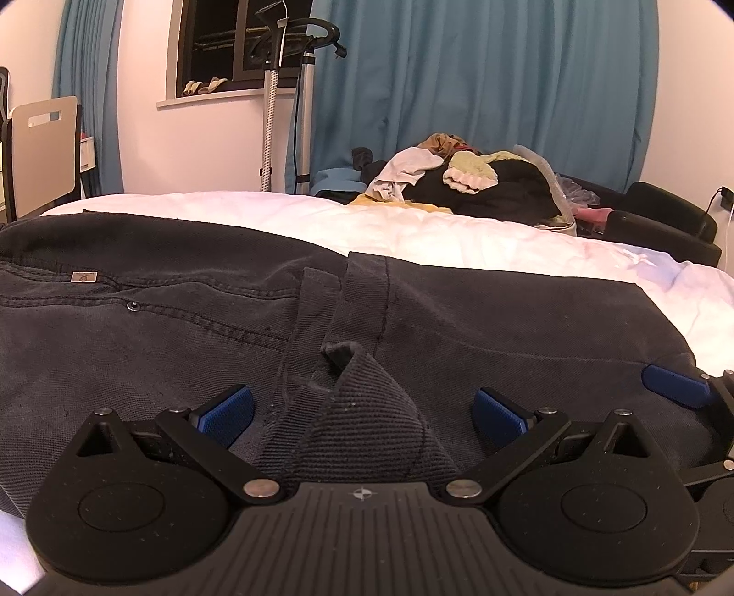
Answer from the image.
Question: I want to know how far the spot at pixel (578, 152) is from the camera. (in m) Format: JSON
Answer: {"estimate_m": 1.286}

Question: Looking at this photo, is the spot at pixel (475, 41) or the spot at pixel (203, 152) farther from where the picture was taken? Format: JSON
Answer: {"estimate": "spot at pixel (203, 152)"}

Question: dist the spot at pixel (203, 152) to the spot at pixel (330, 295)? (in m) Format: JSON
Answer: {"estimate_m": 1.475}

